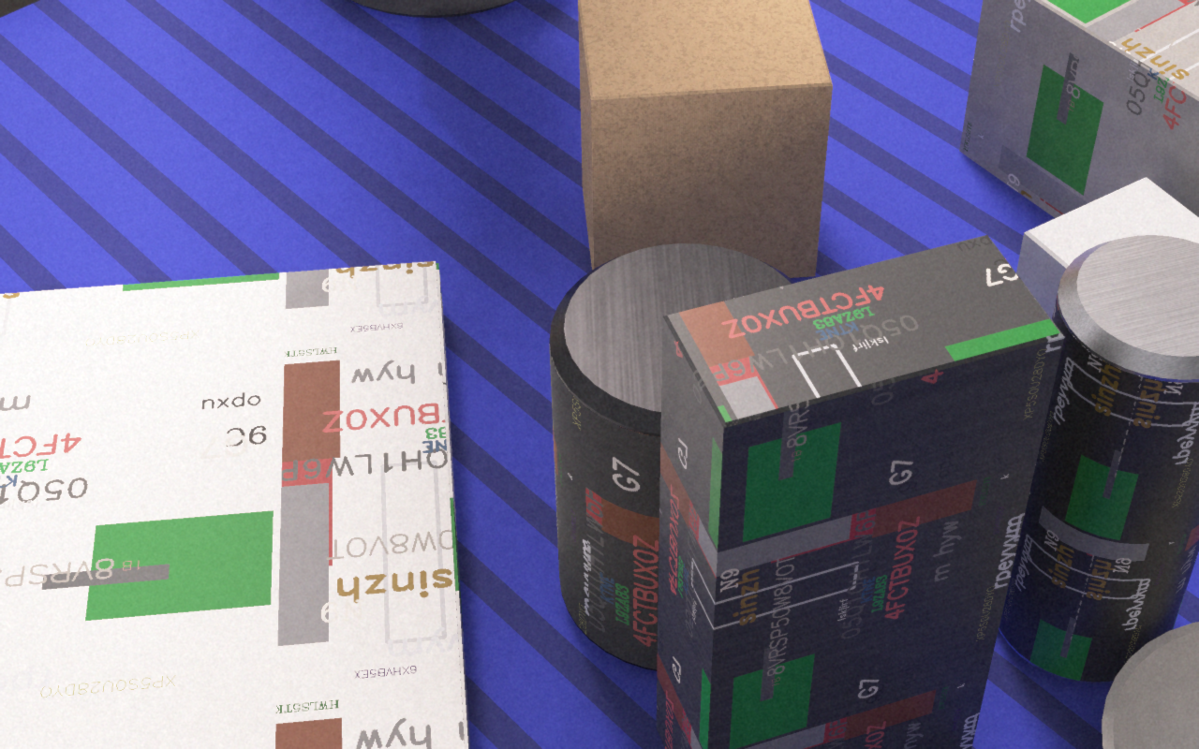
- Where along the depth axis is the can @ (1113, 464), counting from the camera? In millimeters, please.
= 489
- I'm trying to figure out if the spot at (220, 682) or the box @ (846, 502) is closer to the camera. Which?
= box @ (846, 502)
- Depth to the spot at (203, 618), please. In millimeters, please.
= 551
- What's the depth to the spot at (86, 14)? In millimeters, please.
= 804
